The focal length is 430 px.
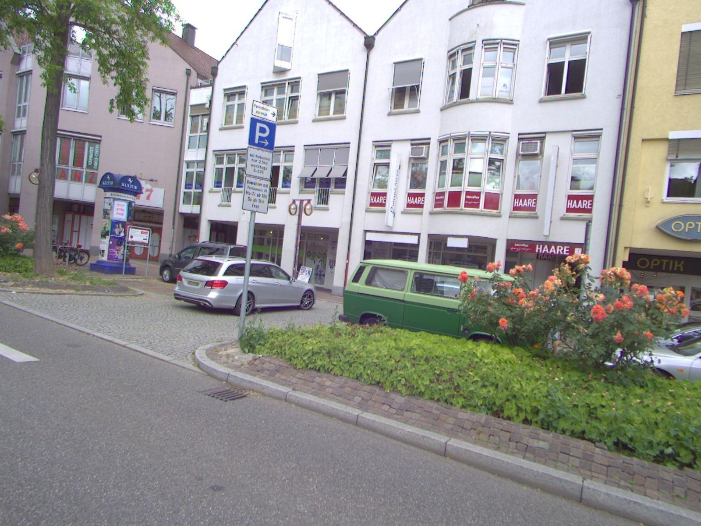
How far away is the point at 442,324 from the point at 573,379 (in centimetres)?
413

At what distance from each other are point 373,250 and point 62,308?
15.1 meters

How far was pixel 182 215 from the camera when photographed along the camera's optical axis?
92.2 feet

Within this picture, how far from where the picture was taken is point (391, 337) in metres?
6.37

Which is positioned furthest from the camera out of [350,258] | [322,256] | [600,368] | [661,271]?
[322,256]

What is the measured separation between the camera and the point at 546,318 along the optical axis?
6.21m

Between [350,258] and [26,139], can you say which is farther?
[26,139]

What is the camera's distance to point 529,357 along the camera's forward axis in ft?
19.2

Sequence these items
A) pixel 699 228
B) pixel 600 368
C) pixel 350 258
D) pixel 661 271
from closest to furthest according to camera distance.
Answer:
pixel 600 368, pixel 699 228, pixel 661 271, pixel 350 258

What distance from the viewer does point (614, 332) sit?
16.0 feet

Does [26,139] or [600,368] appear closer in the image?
[600,368]

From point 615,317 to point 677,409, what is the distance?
1018 millimetres

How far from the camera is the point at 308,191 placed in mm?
21578

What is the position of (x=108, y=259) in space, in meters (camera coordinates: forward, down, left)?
(18.42, -0.14, 10.30)

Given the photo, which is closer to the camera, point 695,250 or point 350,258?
point 695,250

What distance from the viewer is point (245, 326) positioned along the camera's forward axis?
1009cm

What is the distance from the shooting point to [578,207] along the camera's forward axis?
609 inches

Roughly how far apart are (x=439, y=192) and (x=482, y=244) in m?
3.46

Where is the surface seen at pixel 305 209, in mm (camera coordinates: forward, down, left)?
(18560, -2208, 1941)

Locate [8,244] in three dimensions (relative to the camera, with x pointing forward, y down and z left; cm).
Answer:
(1319, -54, 1043)

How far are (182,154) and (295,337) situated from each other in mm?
24958

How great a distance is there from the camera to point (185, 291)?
11387 mm

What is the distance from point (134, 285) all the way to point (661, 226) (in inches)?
711
